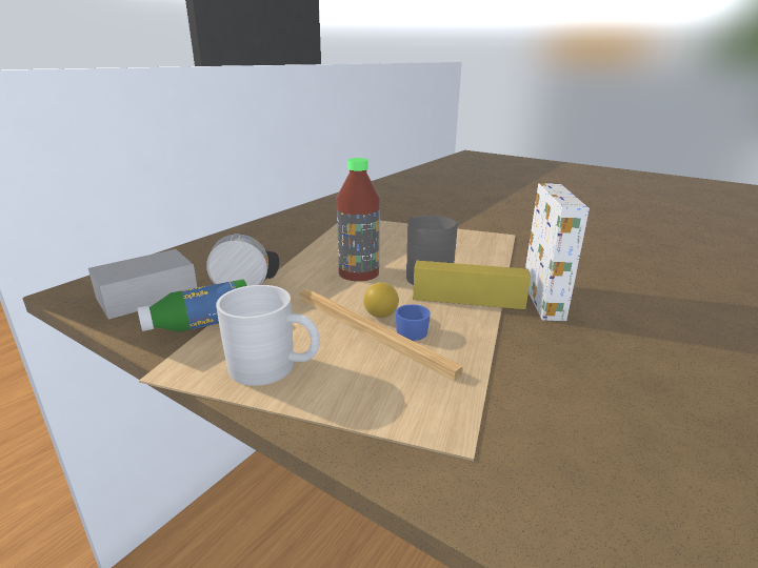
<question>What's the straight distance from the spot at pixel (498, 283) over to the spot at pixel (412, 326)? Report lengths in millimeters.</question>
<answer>157 millimetres</answer>
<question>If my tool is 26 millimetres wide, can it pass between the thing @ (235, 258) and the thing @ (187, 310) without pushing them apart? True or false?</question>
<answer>true</answer>
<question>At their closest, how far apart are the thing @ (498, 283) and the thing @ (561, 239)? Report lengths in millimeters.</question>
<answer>14 millimetres</answer>
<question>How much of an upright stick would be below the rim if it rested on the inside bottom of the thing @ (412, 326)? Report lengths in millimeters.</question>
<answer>22 millimetres</answer>
